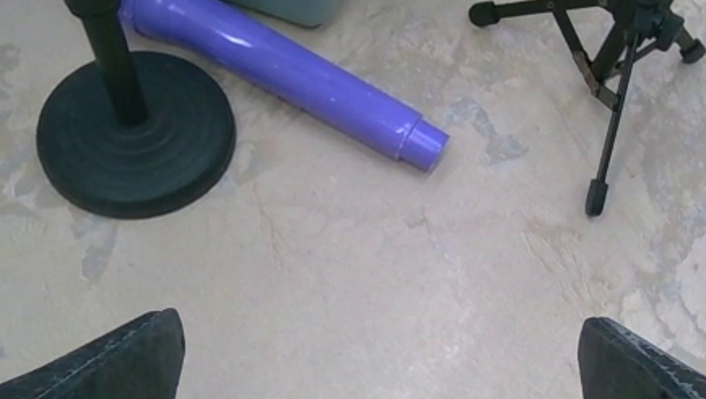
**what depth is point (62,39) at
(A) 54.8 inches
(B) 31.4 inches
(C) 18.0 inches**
C

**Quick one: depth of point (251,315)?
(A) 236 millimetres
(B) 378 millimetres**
B

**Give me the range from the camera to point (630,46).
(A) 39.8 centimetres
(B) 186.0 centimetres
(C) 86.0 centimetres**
A

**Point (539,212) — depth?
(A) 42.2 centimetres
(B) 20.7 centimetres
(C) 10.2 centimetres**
A

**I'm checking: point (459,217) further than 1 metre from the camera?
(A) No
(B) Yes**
A

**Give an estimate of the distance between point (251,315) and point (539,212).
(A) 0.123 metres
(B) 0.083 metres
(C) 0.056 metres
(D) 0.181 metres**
D

